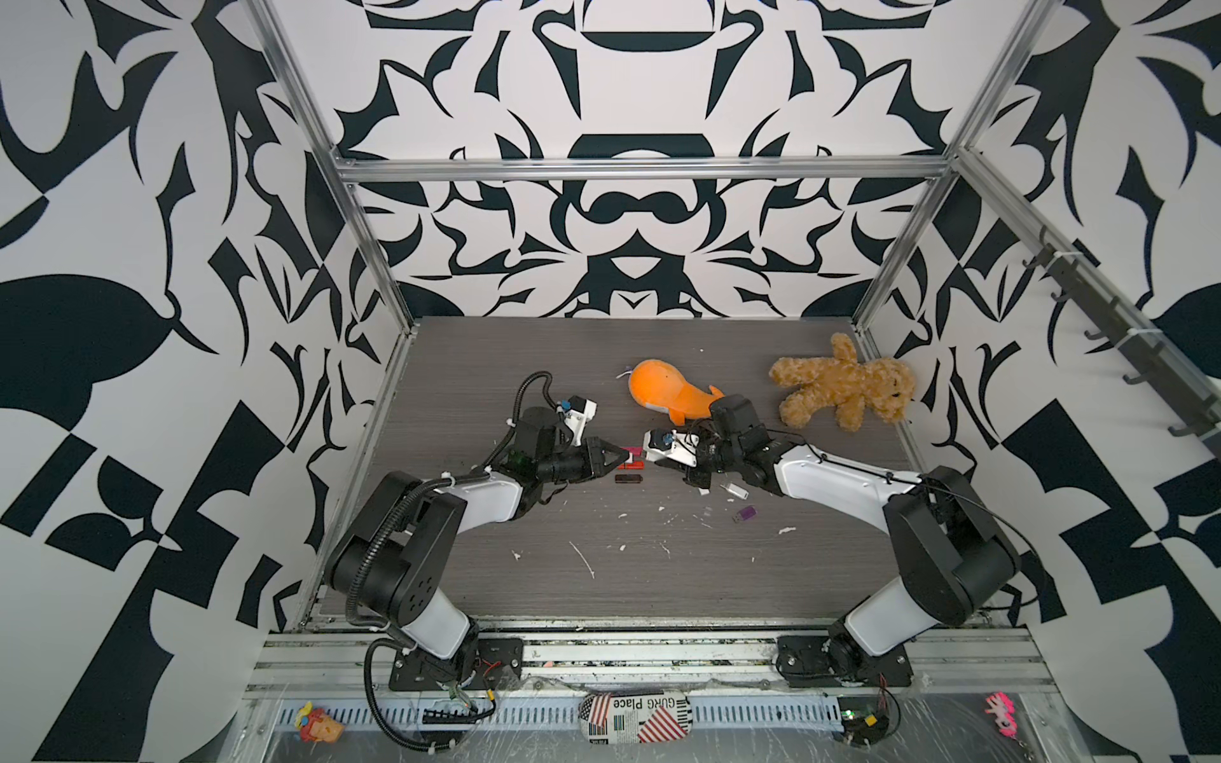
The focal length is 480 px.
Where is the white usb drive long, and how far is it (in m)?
(734, 489), 0.934 m
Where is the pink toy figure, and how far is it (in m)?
(1003, 709), 0.712 m
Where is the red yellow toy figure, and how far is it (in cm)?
(313, 723), 67.8 cm
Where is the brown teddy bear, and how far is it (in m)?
(882, 388), 1.000 m
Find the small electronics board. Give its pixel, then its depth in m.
(860, 715), 0.725 m
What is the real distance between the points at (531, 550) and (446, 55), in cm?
86.0
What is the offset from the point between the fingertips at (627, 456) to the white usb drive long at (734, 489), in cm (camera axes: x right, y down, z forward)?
20.9, 7.6, 6.1
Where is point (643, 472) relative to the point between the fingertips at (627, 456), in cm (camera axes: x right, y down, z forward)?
3.5, 4.8, 9.2
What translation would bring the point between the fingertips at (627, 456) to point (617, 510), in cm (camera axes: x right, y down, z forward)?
-1.8, 11.2, 4.7
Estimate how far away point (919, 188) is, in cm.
99.2
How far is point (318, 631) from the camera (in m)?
0.825
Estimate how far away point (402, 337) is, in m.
1.258
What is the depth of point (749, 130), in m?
0.908
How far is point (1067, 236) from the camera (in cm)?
71.4
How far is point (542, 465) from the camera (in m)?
0.765
